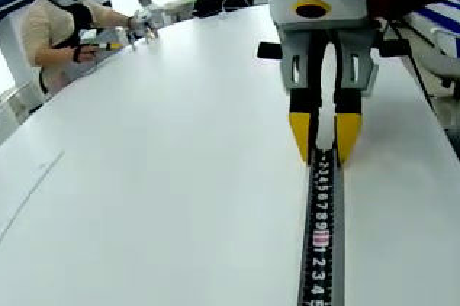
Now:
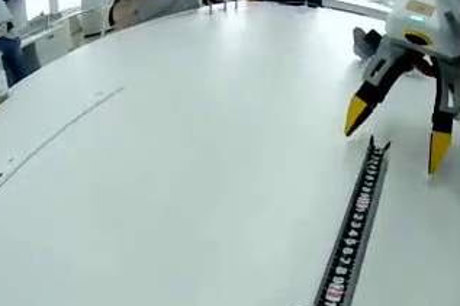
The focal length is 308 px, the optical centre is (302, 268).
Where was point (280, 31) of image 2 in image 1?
[208, 44]
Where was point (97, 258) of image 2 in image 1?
out of view
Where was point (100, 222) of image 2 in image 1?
[71, 296]
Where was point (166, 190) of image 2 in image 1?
[124, 242]
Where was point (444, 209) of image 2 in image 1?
[420, 164]
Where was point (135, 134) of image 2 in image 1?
[84, 194]
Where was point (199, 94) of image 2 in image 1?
[137, 133]
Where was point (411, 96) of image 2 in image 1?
hidden
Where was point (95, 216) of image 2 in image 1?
[65, 292]
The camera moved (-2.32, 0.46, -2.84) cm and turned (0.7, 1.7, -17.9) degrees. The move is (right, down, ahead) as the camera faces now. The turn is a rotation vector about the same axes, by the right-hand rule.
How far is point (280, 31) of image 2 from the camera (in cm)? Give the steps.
Match in image 1: (208, 44)
Lens distortion: too large to triangulate
Estimated depth: about 73.1 cm
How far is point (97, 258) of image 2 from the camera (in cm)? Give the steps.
Match in image 1: out of view, so can't triangulate
Estimated depth: about 21.9 cm
